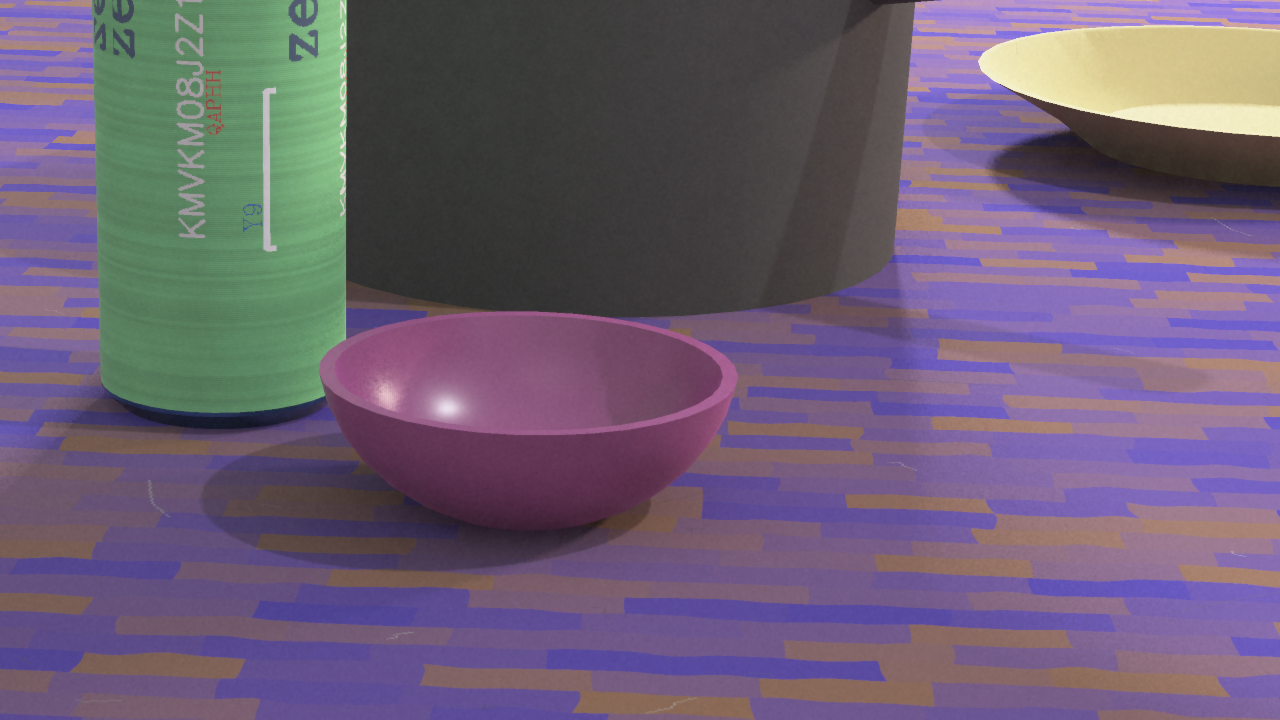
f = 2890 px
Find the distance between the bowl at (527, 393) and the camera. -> 23.8 in
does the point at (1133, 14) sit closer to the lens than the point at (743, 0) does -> no
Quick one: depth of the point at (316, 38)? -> 23.5 in
